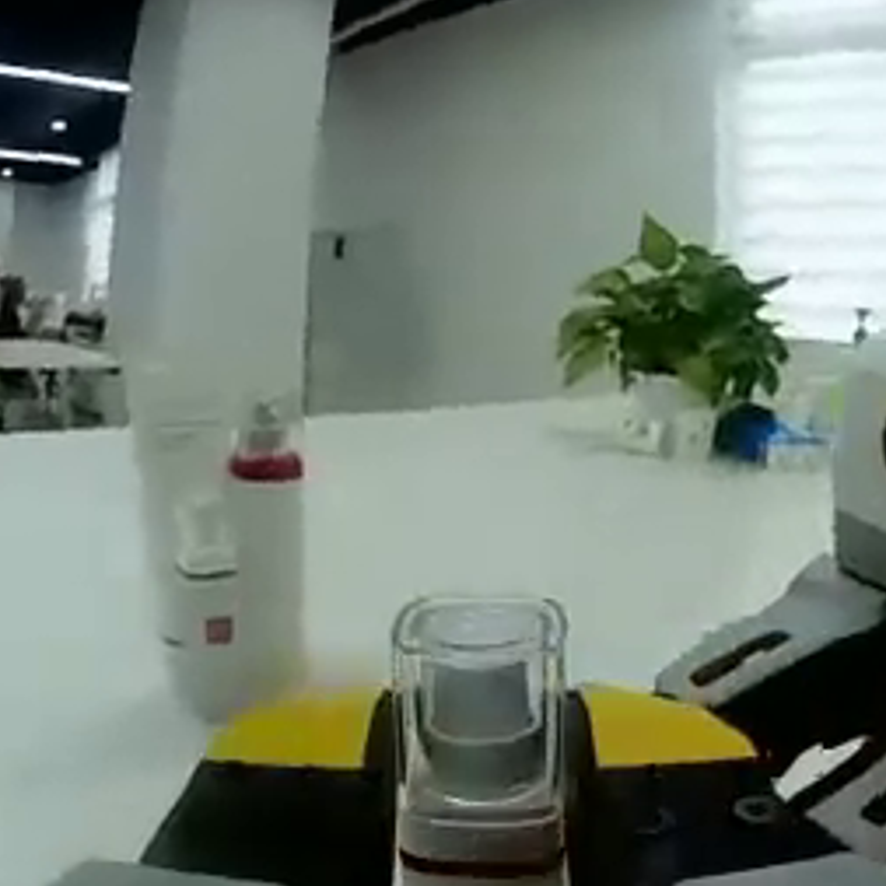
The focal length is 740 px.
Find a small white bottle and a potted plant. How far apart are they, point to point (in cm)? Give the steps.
Small white bottle: pixel (474, 660), depth ≈ 10.4 cm
Potted plant: pixel (677, 320), depth ≈ 109.4 cm
Gap in the image plane ≈ 33.6 cm
Depth gap = 109.4 - 10.4 = 99.0 cm
Straight-line distance = sqrt(gap in the image plane^2 + depth gap^2) = sqrt(33.6^2 + 99.0^2) = 104.5 cm
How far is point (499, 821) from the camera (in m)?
0.096
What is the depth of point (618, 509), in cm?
77.3
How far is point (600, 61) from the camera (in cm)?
280.1
